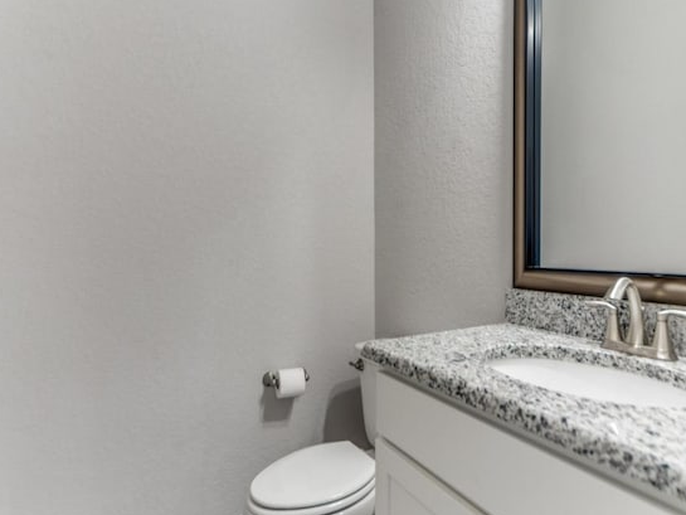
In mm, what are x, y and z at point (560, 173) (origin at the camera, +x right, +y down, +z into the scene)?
(592, -229, 1116)

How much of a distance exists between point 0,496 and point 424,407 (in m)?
1.27

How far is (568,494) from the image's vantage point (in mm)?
510

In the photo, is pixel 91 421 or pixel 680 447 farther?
pixel 91 421

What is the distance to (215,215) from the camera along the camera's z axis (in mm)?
1500

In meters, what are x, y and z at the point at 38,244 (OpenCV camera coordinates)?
(-0.89, -0.04, 1.25)

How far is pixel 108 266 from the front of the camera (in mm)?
1337

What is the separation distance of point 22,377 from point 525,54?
1706mm

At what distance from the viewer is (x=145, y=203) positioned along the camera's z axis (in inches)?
54.7

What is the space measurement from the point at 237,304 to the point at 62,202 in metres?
0.62

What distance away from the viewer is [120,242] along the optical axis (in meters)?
1.35

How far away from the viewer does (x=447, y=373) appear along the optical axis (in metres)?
0.71

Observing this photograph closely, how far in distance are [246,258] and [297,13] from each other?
0.98 meters

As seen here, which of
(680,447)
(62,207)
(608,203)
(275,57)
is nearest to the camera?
(680,447)

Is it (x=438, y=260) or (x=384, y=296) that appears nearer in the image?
(x=438, y=260)

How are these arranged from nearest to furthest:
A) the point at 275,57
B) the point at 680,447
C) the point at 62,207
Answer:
the point at 680,447, the point at 62,207, the point at 275,57

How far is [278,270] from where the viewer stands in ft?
5.29

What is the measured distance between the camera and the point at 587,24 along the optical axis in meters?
1.04

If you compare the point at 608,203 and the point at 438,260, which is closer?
the point at 608,203

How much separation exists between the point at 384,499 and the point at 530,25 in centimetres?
127

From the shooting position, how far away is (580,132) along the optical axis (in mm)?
1067

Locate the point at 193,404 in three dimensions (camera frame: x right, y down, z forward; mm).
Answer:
(-520, 513, 1469)

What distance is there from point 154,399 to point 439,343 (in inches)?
39.8
